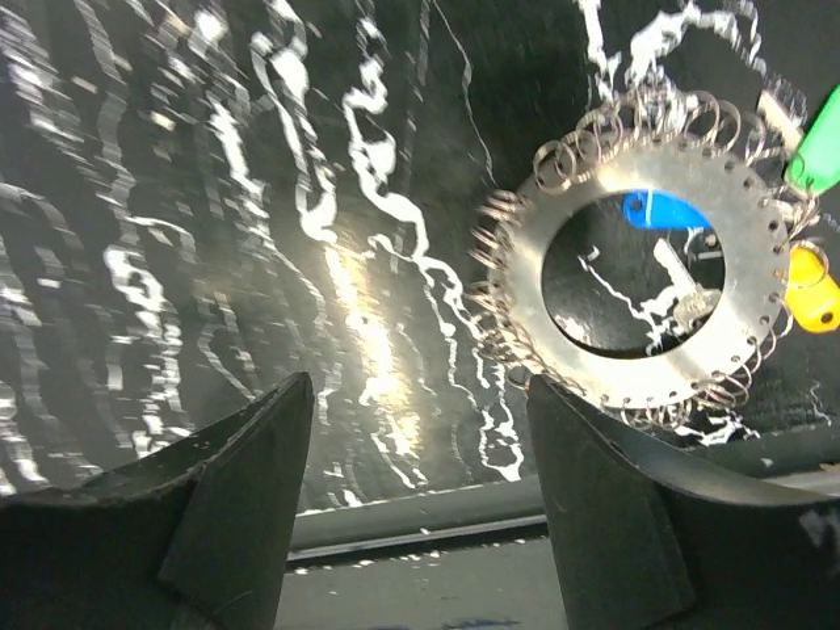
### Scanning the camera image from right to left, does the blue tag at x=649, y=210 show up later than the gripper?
no

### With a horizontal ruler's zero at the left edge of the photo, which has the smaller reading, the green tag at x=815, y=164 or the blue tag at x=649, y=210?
the blue tag

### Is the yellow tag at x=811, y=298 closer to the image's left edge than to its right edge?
no

